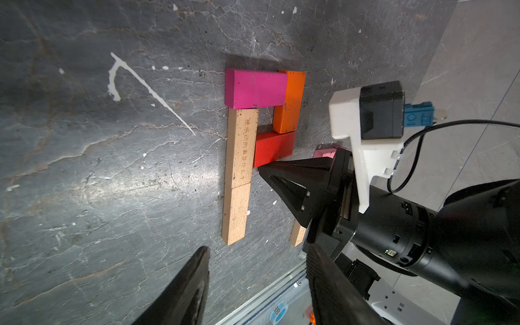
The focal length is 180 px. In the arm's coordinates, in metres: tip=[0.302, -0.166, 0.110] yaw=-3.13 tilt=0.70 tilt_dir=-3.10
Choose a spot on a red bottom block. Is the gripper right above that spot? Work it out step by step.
Red bottom block: at (274, 149)
Spot straight below the gripper: (188, 176)
Error right in the image ~ 0.091 m
Error up in the image ~ 0.005 m
Image right, in the arm's axes = (cos(yaw), sin(yaw)) = (cos(-3.13), sin(-3.13)) = (-1.000, -0.012)
Image up, in the arm's axes = (-sin(yaw), cos(yaw)) = (0.012, -1.000)
Move = error right * image right + error up * image up = 0.091 * (-1.000, -0.012) + 0.005 * (0.012, -1.000) = (-0.091, -0.006) m
Goal = tip + move = (0.302, -0.166) + (-0.091, -0.006) = (0.211, -0.172) m
Distance to move = sqrt((-0.091)**2 + (-0.006)**2) = 0.091 m
Lined up (within 0.02 m)? 0.091 >= 0.02, so no
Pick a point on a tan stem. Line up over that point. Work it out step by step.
Tan stem: at (240, 149)
Spot straight below the gripper: (188, 176)
Error right in the image ~ 0.046 m
Error up in the image ~ 0.017 m
Image right, in the arm's axes = (cos(yaw), sin(yaw)) = (cos(-3.13), sin(-3.13)) = (-1.000, -0.012)
Image up, in the arm's axes = (-sin(yaw), cos(yaw)) = (0.012, -1.000)
Move = error right * image right + error up * image up = 0.046 * (-1.000, -0.012) + 0.017 * (0.012, -1.000) = (-0.046, -0.018) m
Goal = tip + move = (0.302, -0.166) + (-0.046, -0.018) = (0.256, -0.184) m
Distance to move = sqrt((-0.046)**2 + (-0.018)**2) = 0.049 m
Lined up to begin with (within 0.02 m)? 0.049 >= 0.02, so no
